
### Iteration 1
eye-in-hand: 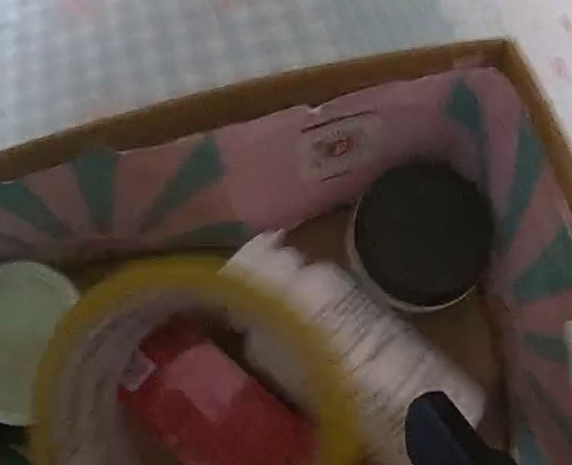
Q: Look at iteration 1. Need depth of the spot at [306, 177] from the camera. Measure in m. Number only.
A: 0.175

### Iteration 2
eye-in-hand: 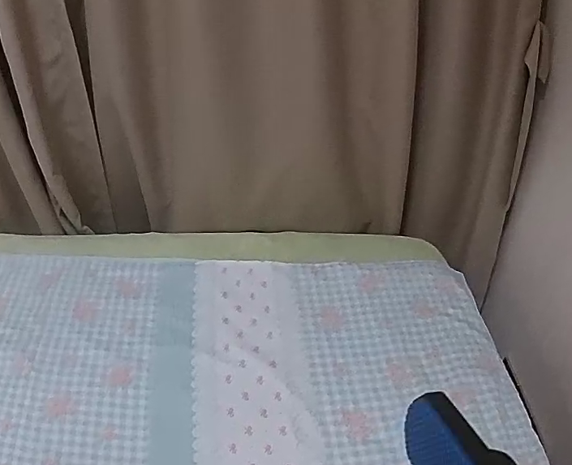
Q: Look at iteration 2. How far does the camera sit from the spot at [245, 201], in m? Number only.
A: 1.000
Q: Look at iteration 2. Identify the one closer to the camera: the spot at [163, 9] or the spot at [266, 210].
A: spot at [163, 9]
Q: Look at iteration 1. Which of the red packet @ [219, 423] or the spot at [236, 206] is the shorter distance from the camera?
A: red packet @ [219, 423]
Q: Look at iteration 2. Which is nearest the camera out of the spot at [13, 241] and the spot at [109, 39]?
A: spot at [109, 39]
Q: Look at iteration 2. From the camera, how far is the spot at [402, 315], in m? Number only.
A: 0.854
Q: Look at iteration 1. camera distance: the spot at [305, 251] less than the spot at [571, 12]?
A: Yes.
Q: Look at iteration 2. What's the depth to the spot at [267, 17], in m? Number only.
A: 0.810
